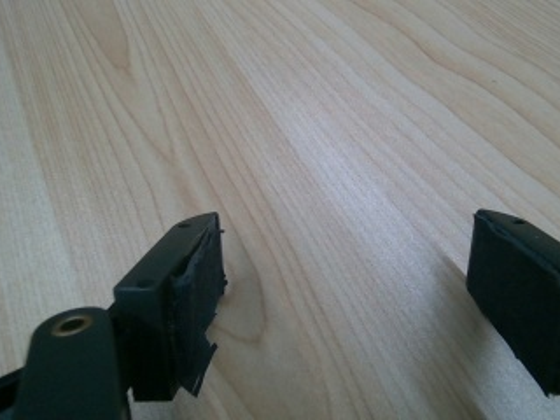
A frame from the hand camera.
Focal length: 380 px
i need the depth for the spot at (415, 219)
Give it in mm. 112 mm, roughly.
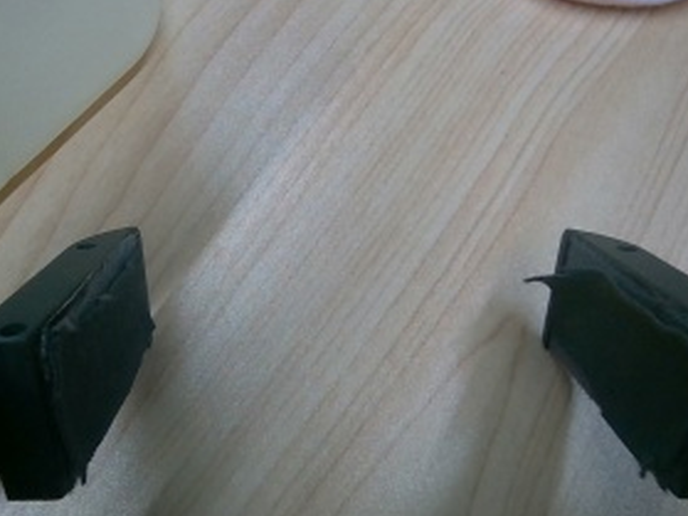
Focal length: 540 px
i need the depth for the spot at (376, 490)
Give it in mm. 91 mm, roughly.
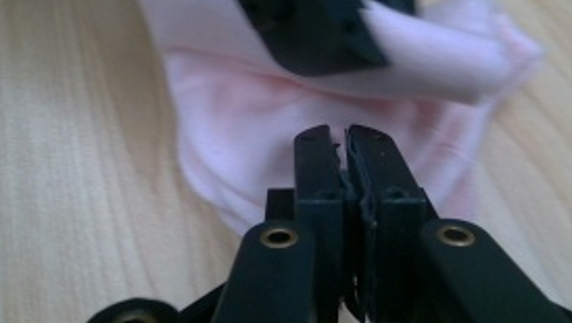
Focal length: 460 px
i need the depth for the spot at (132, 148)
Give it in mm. 128 mm, roughly.
